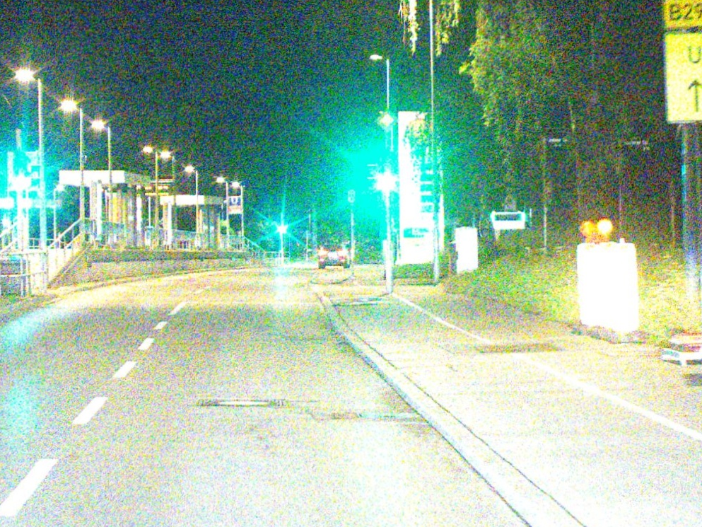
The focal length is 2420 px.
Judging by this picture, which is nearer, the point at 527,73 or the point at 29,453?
the point at 29,453

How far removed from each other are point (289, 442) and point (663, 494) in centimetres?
483

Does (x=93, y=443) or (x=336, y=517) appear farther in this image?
(x=93, y=443)

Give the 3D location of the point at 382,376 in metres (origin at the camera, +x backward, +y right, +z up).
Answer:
(-26.56, 0.34, -1.23)

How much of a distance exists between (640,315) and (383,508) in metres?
15.8

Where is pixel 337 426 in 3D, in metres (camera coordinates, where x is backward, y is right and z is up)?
(-19.59, -0.11, -1.31)

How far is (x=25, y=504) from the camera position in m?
13.7

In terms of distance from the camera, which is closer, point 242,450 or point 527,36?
point 242,450

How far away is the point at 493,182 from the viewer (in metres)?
77.0

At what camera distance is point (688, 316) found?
2749cm

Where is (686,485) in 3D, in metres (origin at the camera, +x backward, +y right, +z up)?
(-13.98, 1.92, -1.26)

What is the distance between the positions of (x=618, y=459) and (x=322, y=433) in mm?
3604

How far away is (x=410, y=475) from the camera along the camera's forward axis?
15.7 meters

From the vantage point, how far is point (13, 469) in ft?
51.6

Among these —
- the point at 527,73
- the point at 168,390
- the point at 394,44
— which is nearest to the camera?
the point at 168,390

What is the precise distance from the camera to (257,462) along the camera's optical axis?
1645 centimetres

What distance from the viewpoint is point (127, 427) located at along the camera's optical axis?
1917cm

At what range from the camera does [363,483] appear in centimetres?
1507

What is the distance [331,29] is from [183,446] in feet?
197

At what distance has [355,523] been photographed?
43.0ft

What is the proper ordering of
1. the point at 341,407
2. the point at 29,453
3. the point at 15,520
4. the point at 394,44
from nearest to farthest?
the point at 15,520
the point at 29,453
the point at 341,407
the point at 394,44

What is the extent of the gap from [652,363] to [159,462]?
1046 centimetres

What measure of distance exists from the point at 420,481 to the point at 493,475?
0.53m
